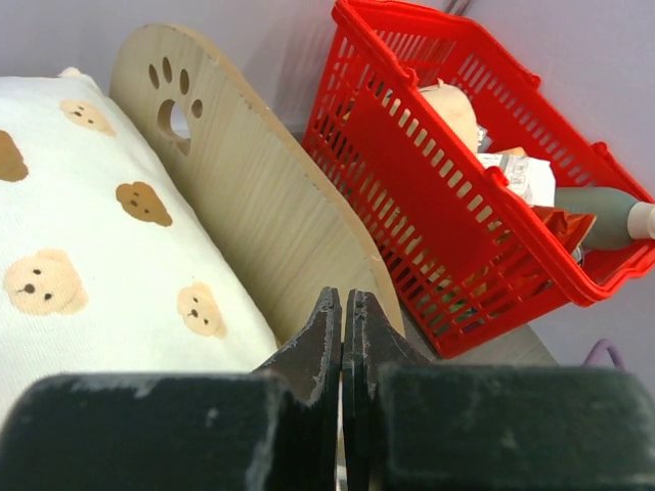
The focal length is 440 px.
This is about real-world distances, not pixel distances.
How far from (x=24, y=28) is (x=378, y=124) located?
363 millimetres

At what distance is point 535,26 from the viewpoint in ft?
2.052

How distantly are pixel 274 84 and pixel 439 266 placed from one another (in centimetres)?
36.5

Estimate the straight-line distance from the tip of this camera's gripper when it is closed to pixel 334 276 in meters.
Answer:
0.134

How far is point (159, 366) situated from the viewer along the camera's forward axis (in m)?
0.241

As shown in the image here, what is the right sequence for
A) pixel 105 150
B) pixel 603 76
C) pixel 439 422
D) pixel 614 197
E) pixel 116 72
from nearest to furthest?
pixel 439 422, pixel 105 150, pixel 116 72, pixel 614 197, pixel 603 76

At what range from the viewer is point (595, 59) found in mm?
576

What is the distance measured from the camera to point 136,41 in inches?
13.87

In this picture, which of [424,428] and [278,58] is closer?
[424,428]

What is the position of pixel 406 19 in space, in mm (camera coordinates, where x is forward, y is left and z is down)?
(590, -108, -306)

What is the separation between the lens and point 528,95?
2.123ft

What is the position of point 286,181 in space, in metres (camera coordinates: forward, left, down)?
(0.284, 0.026, -0.041)

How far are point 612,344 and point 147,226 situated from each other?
2.179ft

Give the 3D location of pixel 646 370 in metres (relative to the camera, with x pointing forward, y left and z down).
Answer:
(0.605, -0.464, 0.183)

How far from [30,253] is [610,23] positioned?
0.683 m

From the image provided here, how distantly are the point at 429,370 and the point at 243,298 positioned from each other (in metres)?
0.278

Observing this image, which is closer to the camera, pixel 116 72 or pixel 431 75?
pixel 116 72

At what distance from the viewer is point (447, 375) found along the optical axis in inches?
1.33

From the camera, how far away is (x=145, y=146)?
0.344 metres

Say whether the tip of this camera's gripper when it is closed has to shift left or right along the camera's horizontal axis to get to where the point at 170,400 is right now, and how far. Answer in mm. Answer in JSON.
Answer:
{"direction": "left", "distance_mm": 19}

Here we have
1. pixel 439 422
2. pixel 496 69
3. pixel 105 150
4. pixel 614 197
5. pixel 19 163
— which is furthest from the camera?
pixel 496 69

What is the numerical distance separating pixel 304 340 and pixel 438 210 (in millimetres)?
413

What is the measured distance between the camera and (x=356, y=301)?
0.431 ft

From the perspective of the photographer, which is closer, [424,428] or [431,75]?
[424,428]

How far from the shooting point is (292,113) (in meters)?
0.732

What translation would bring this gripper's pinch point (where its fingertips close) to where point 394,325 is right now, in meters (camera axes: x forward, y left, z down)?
(0.116, -0.033, 0.030)

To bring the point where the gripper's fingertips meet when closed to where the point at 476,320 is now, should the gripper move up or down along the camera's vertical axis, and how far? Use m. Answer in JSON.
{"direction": "down", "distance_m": 0.068}
